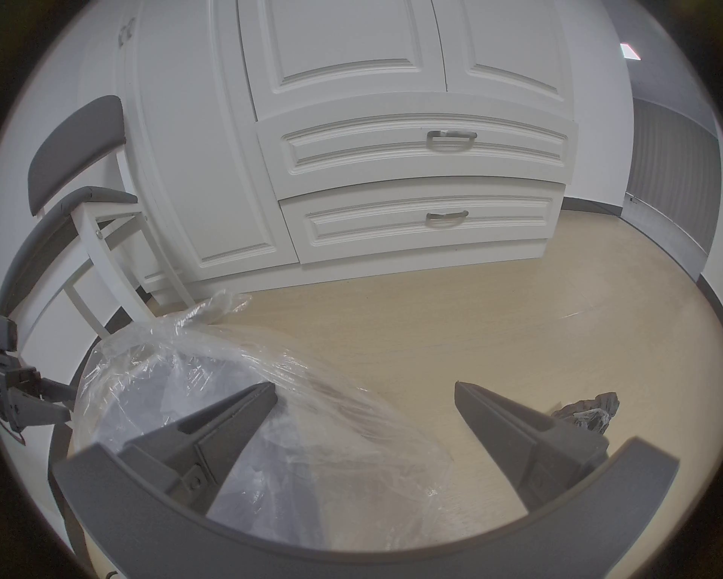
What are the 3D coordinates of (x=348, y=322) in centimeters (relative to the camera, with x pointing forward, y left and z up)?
(44.9, 3.1, -7.5)

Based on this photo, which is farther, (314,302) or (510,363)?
(314,302)

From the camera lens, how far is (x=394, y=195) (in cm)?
41.4

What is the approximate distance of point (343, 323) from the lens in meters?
0.45

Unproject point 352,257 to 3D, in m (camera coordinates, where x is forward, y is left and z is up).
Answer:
(0.530, 0.025, 0.090)

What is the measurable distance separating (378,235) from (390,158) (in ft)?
0.60

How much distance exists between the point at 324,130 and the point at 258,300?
1.627 feet

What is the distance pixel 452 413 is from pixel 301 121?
0.59 metres

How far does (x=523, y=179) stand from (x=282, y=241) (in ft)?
2.13

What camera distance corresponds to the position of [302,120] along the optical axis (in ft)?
0.99

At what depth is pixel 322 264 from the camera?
543 millimetres

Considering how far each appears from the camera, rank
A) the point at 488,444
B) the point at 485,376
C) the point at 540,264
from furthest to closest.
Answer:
1. the point at 540,264
2. the point at 485,376
3. the point at 488,444

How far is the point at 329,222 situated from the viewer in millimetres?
457

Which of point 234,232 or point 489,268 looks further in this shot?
point 489,268

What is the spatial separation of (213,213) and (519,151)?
0.78 meters

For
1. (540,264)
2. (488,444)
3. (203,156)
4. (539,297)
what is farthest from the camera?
(540,264)

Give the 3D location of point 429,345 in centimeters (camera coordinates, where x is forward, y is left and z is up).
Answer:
(36.7, -13.5, -11.0)

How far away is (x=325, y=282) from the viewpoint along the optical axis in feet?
1.91

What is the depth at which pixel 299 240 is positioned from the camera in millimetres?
485

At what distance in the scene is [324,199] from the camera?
41.9cm

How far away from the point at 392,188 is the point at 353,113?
0.584 feet

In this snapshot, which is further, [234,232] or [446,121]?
[234,232]

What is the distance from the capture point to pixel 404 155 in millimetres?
349
